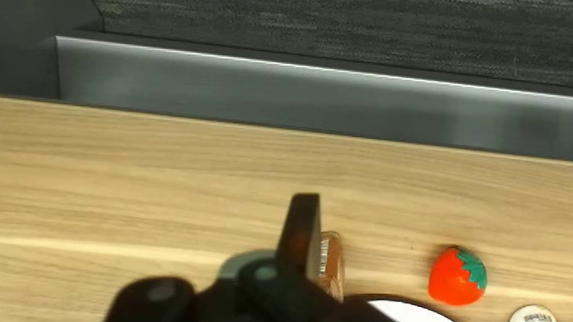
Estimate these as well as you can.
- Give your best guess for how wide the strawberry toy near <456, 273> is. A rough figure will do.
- roughly 5 centimeters
